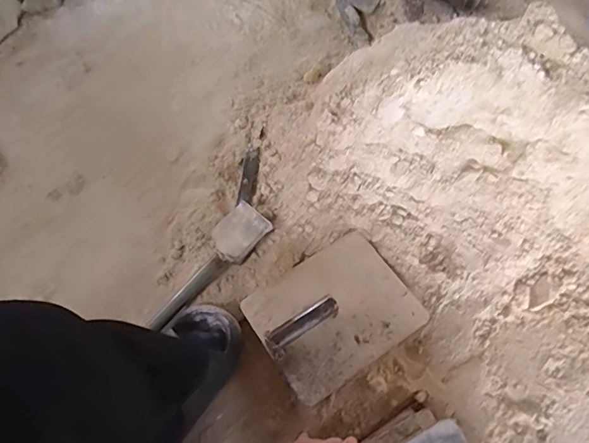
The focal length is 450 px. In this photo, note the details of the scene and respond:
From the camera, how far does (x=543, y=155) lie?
0.57 metres

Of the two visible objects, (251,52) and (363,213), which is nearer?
(363,213)

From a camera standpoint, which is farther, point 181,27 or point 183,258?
point 181,27

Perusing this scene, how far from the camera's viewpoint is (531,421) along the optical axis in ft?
1.89

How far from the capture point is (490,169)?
2.031 feet

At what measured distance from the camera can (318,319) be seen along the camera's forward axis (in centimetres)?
55.7

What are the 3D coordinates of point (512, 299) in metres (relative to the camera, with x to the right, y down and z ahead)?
(0.305, 0.108, 0.628)

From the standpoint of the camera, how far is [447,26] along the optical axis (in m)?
0.56

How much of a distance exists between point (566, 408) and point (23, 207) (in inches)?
33.06

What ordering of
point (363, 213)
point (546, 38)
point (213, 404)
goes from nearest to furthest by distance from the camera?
point (546, 38), point (213, 404), point (363, 213)

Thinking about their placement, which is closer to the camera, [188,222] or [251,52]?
[188,222]

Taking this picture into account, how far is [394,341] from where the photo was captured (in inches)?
23.24

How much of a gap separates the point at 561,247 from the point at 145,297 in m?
0.60

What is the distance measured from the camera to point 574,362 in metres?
0.61

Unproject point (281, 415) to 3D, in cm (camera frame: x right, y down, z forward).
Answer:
(-1.7, 25.5, 58.9)

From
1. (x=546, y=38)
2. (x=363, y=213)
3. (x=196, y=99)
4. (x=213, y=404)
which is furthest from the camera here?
(x=196, y=99)

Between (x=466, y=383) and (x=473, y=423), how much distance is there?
4.8 cm

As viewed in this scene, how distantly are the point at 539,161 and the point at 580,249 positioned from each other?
14.9 cm

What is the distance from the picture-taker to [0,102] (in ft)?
2.57

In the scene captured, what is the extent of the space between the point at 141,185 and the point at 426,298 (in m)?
0.47

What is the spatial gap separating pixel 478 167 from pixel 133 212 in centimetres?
51.8

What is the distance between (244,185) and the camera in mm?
690

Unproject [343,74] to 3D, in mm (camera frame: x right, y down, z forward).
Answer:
(71, -211, 646)
